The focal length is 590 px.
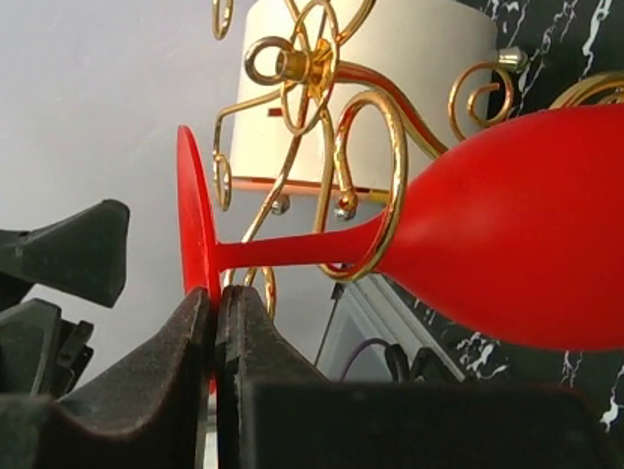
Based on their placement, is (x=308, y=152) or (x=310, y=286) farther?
(x=310, y=286)

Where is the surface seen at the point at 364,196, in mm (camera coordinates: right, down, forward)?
(41, -31, 483)

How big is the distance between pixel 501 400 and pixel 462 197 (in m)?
0.14

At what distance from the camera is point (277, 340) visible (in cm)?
10.2

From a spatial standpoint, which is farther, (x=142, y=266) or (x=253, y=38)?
(x=142, y=266)

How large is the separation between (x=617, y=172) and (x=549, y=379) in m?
0.41

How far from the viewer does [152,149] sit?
2.234 ft

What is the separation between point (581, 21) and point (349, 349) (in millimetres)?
502

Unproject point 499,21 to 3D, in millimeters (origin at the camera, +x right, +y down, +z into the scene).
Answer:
(188, -214, 613)

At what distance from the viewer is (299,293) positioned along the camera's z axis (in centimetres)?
86.7

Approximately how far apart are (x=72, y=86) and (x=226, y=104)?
17.2cm

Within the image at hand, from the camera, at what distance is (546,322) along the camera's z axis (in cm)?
17.4

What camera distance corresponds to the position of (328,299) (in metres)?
0.89

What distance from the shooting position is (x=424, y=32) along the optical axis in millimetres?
486

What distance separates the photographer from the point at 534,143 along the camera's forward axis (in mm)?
176

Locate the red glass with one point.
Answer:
(551, 239)

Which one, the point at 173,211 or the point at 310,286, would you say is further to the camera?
the point at 310,286

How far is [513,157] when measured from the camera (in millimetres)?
176
